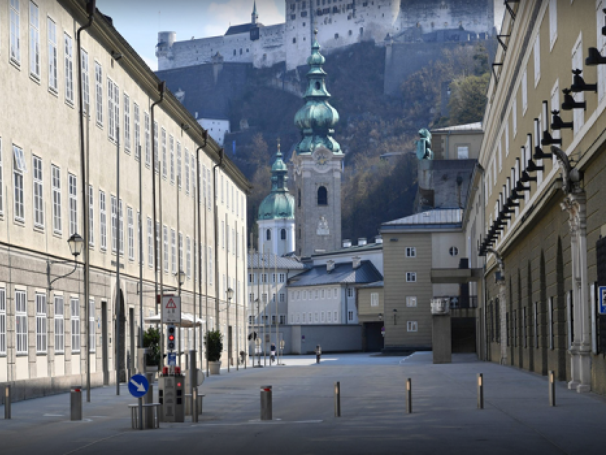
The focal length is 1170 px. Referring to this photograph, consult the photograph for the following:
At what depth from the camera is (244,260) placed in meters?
79.4

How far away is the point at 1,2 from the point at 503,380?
17.3 m

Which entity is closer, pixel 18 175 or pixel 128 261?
pixel 18 175

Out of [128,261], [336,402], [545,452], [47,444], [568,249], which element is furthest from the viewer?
[128,261]

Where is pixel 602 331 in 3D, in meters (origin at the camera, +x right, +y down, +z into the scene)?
(6.00, 2.08, 23.40)

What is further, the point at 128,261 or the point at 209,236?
the point at 209,236

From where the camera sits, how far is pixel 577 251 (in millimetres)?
25917

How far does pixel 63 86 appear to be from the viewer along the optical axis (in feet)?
113

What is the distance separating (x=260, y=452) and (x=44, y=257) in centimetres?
1870

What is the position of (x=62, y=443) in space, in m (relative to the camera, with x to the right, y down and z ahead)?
(-3.30, 2.96, 16.10)

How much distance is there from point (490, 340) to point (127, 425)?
1713 inches

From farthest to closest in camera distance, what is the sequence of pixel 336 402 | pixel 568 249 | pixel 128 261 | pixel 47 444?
1. pixel 128 261
2. pixel 568 249
3. pixel 336 402
4. pixel 47 444

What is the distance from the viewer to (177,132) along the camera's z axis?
54101mm

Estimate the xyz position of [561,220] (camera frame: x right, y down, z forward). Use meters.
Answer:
(6.42, -0.19, 29.01)

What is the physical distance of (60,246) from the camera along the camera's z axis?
33.8 m

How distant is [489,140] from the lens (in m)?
55.8

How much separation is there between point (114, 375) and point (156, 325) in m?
6.28

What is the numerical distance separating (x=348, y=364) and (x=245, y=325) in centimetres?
1114

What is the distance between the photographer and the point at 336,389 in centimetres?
2067

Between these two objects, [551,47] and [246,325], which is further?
[246,325]

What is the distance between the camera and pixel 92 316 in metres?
36.9

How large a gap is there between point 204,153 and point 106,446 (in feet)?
154

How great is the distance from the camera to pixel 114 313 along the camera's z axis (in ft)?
130
